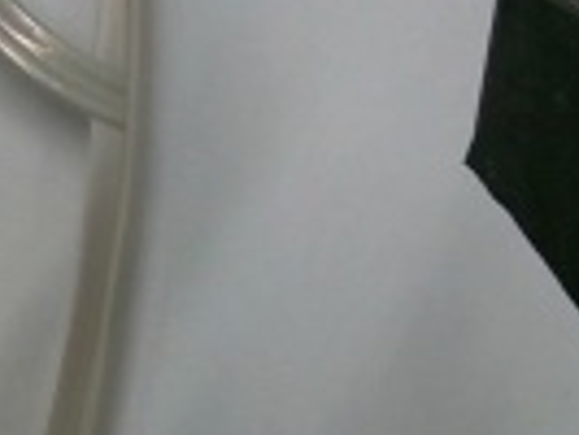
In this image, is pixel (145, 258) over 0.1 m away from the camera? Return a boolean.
True
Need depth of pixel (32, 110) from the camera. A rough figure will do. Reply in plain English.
Approximately 0.16 m.
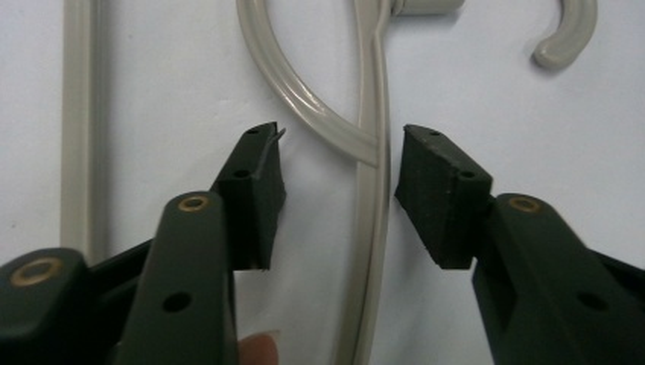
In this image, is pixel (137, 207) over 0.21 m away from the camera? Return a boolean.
False
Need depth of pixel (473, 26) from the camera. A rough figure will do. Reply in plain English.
Approximately 0.12 m.
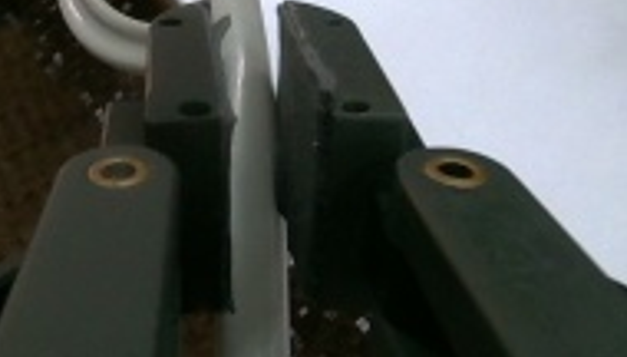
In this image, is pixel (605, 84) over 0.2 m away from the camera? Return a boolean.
True
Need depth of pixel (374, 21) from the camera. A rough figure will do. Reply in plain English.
Approximately 0.47 m.
